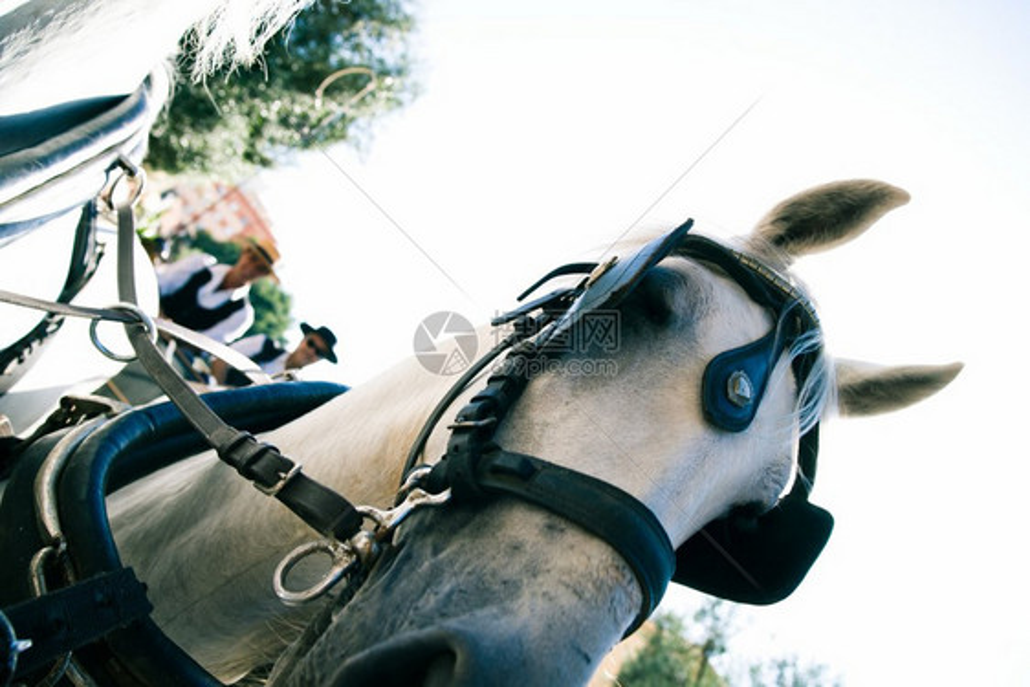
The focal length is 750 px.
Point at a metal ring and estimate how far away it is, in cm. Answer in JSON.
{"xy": [325, 581], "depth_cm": 61.2}
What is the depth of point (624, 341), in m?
0.73
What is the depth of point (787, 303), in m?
0.84
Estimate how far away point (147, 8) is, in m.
0.70
